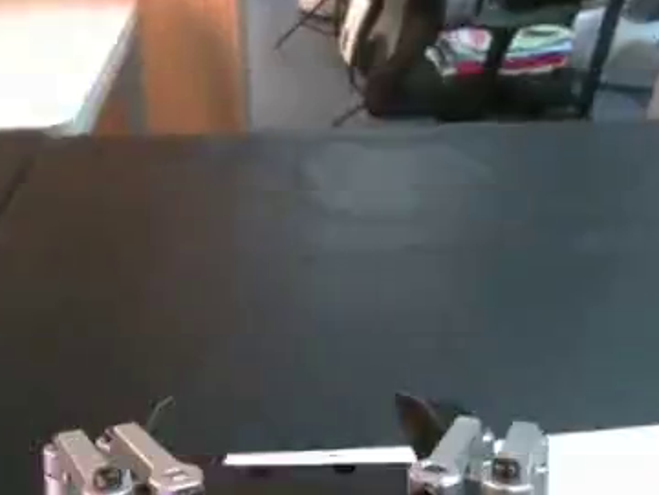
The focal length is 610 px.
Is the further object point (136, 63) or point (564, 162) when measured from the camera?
point (136, 63)

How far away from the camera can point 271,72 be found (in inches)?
118.15

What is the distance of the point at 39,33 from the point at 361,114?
6.176 feet

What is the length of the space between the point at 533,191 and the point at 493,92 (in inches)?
45.08

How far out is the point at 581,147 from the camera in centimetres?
51.3

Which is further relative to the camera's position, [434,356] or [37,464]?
[434,356]

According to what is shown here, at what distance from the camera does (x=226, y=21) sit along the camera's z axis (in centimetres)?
93.6

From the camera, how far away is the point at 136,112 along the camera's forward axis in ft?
3.519

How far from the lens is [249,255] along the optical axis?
374 mm

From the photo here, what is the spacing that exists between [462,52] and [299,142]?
1.200 meters

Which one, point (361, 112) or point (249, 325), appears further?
point (361, 112)

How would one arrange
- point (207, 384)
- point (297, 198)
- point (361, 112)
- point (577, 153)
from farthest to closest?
point (361, 112) → point (577, 153) → point (297, 198) → point (207, 384)

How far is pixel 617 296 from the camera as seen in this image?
36.1cm

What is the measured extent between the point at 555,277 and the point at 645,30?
285.8cm

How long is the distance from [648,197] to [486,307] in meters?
0.186

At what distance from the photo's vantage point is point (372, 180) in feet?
1.496

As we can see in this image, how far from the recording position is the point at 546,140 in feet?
1.718

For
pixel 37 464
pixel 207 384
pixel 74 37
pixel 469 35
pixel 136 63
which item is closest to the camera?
pixel 37 464

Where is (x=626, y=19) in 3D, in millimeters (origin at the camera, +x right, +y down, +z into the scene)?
(1327, -1026, 2913)

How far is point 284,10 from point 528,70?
107.11 inches

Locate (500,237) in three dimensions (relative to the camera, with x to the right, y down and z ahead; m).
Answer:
(0.108, -0.006, 0.403)

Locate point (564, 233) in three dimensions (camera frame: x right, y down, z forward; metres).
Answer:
(0.150, -0.009, 0.410)

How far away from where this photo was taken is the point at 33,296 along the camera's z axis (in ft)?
1.082
